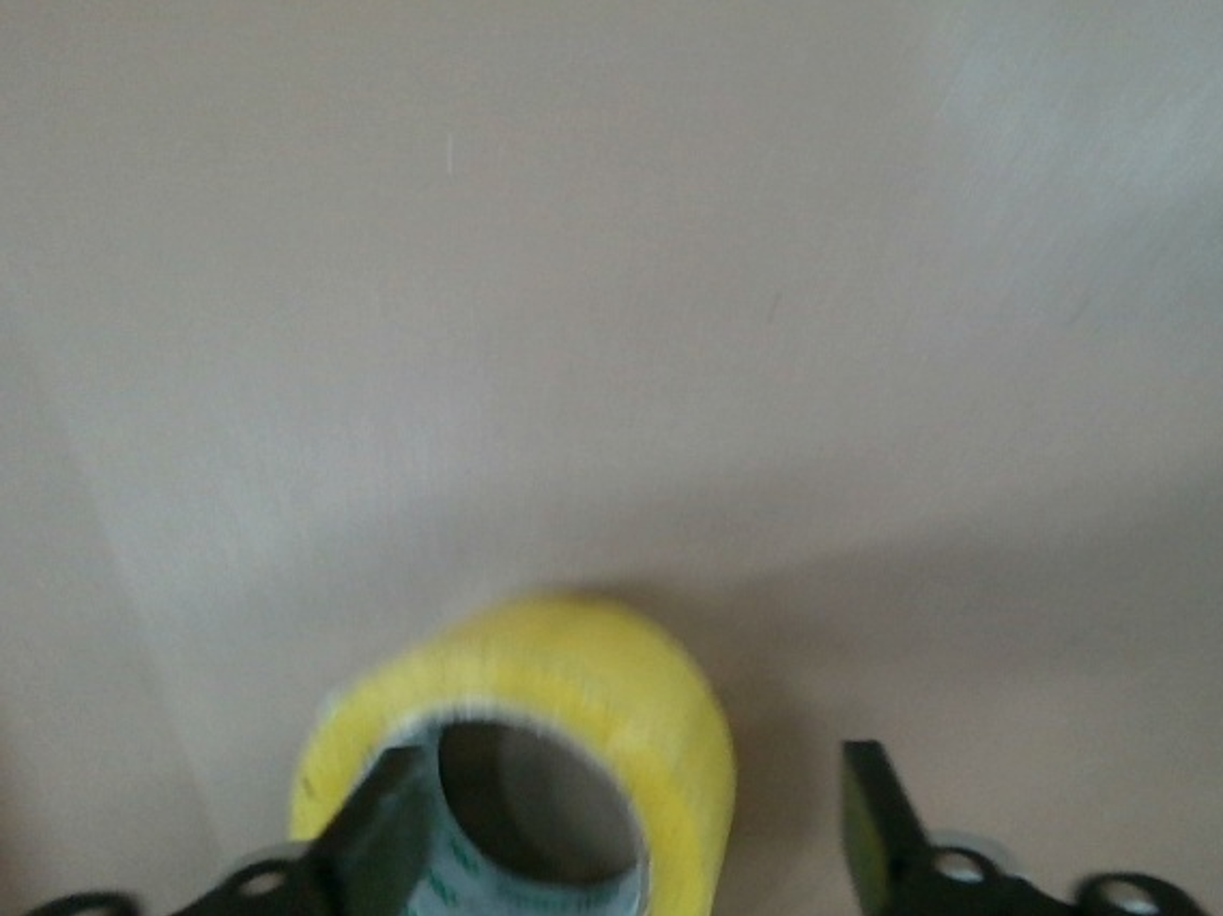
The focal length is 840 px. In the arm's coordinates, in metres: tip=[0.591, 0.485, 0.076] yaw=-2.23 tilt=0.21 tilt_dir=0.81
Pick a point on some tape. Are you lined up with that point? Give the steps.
Tape: at (626, 706)
Going straight down, the gripper lands at: (656, 733)
Offset right in the image ~ -0.006 m
Offset up in the image ~ 0.005 m
Image right, in the arm's axes = (cos(yaw), sin(yaw)) = (cos(-2.23), sin(-2.23)) = (-0.612, -0.790)
Image up, in the arm's axes = (-sin(yaw), cos(yaw)) = (0.790, -0.612)
Move = offset right * image right + offset up * image up = -0.006 * (-0.612, -0.790) + 0.005 * (0.790, -0.612) = (0.008, 0.002) m
Target = tip + move = (0.591, 0.485) + (0.008, 0.002) = (0.599, 0.487) m
Distance to move = sqrt(0.008**2 + 0.002**2) = 0.008 m
Lined up (within 0.02 m)? 0.008 < 0.02, so yes
